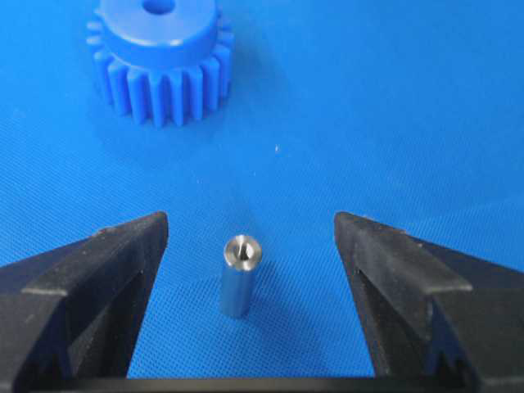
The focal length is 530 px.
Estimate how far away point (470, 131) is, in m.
0.258
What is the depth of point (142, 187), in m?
0.225
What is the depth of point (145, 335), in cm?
19.1
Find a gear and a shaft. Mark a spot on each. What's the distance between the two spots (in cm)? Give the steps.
Gear: pixel (160, 57), depth ≈ 21.6 cm
Shaft: pixel (238, 279), depth ≈ 17.0 cm
Difference across the image ≈ 9.0 cm
Depth difference = 21.6 − 17.0 = 4.6 cm
Total distance = √(difference across the image² + depth difference²) = √(9.0² + 4.6²) = 10.1 cm
